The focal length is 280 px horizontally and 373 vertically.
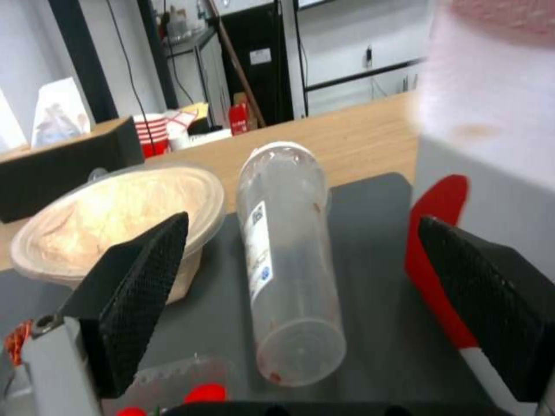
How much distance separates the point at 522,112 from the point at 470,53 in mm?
37

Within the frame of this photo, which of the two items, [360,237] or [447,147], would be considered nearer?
[447,147]

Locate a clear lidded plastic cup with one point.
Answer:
[289,260]

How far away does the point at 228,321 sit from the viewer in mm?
245

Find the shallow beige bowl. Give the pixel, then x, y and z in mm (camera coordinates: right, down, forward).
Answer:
(115,219), at (-191, 10, 327)

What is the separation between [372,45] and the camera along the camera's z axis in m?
2.15

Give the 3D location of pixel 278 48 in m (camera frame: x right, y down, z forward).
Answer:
(-0.001, -0.928, 2.161)

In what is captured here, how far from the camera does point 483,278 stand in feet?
0.28

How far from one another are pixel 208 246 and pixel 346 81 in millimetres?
2189

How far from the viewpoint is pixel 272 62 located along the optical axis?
223.9 centimetres

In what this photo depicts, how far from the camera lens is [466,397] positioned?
171mm

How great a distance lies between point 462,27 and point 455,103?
28 millimetres

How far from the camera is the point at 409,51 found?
7.153 feet

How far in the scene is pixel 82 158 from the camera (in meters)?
0.45

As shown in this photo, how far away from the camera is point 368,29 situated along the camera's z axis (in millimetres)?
2092

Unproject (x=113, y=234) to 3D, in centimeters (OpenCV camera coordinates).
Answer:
(-19.3, 2.2, 32.4)

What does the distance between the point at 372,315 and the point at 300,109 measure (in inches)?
88.30

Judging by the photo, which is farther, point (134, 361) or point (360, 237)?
point (360, 237)

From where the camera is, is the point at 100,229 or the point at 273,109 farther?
the point at 273,109
